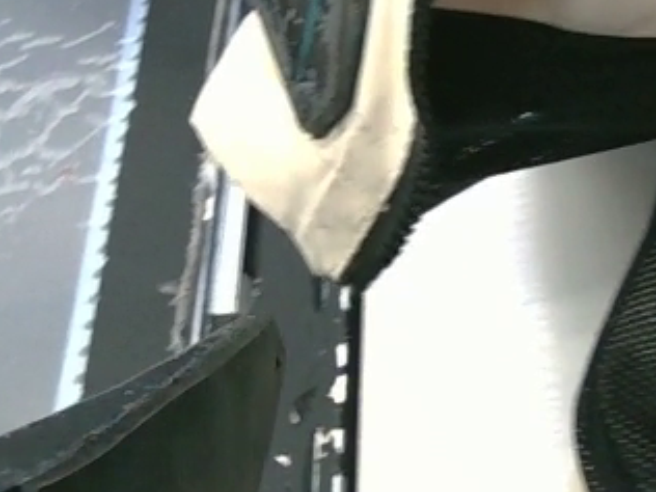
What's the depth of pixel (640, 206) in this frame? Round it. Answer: 27 centimeters.
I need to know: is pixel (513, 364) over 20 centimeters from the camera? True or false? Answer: True.
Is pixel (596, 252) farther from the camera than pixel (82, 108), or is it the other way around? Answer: Pixel (82, 108).
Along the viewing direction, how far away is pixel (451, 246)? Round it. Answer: 31 centimeters.
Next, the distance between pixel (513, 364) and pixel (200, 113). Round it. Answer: 13 centimeters.
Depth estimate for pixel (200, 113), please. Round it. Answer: 20 centimeters.
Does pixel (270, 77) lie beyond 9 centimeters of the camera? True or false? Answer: True.
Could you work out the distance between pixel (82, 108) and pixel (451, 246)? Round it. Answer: 21 centimeters.
